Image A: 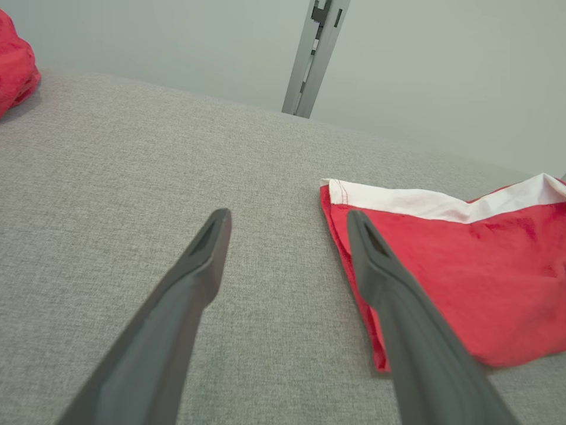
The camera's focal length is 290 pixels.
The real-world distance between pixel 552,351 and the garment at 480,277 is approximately 6.9 cm.
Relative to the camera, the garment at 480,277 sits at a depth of 21.4 cm.
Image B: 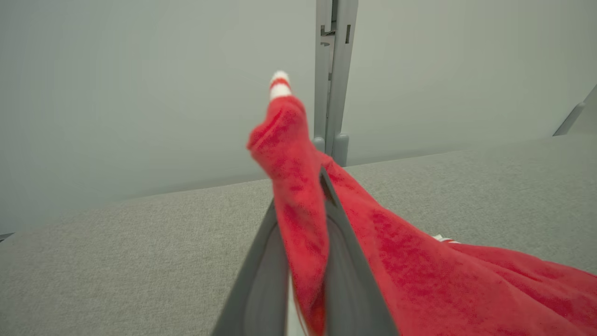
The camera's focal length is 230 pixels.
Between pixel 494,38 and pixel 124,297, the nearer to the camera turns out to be pixel 124,297.
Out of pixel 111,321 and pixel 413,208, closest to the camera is pixel 111,321.
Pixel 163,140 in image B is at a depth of 52.3 cm.
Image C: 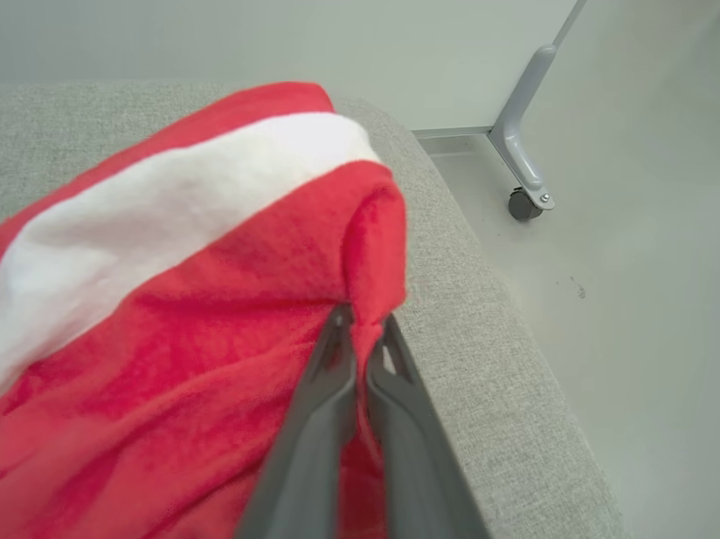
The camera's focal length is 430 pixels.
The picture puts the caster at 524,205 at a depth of 84.4 cm.
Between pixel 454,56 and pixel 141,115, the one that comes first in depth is pixel 141,115.
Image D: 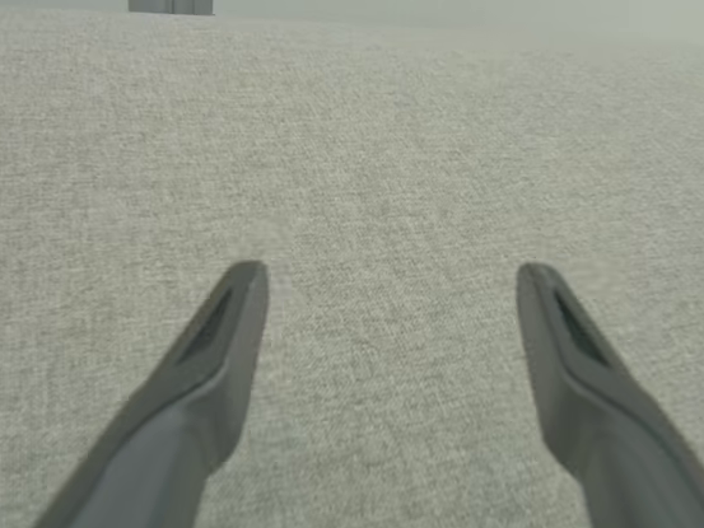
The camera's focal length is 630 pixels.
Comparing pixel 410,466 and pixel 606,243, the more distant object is pixel 606,243.
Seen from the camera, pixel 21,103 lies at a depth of 20.3 cm.
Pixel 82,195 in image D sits 17.3 cm from the camera.
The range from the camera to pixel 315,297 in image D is 16.1 cm.
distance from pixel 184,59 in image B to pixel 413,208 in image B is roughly 45.7 cm
